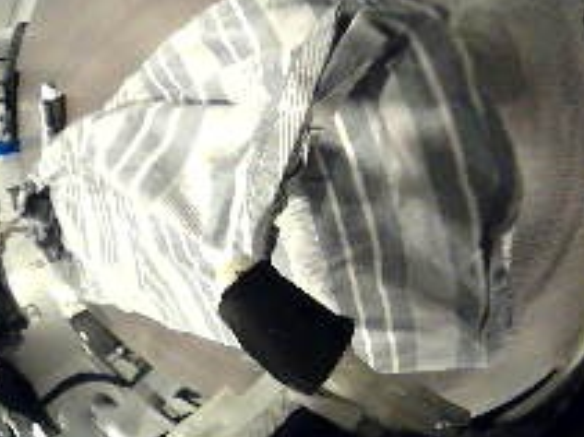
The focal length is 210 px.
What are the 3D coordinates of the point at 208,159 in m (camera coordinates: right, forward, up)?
(-0.032, 0.074, 0.022)

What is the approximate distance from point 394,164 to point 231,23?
109 millimetres

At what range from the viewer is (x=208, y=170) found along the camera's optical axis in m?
0.07

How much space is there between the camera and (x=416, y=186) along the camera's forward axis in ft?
0.26

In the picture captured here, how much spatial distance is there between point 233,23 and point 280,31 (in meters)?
0.03

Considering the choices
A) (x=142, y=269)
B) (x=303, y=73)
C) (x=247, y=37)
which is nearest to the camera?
(x=303, y=73)

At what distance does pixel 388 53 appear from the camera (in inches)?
2.42

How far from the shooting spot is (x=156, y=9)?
8.2 centimetres

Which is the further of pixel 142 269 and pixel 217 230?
pixel 142 269

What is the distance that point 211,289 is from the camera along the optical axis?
15.6 cm

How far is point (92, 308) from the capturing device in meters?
0.41

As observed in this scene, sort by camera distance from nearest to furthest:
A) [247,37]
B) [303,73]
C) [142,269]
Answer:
[303,73] → [247,37] → [142,269]

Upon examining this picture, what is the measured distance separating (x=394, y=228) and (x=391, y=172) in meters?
0.03

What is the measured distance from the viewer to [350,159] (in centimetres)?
9.5

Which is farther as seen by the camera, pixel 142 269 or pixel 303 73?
pixel 142 269

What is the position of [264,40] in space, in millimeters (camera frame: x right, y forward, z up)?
(-11, 80, 89)

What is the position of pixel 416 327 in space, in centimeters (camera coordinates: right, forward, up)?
(6.4, 9.7, -5.9)

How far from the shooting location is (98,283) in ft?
0.73

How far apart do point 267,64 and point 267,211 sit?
2.22 inches

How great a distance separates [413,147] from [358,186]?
31 mm

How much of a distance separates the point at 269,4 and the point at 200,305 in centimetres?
22.1

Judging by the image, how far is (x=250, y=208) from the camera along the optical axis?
6.5 centimetres

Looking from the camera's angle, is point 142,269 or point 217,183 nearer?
point 217,183
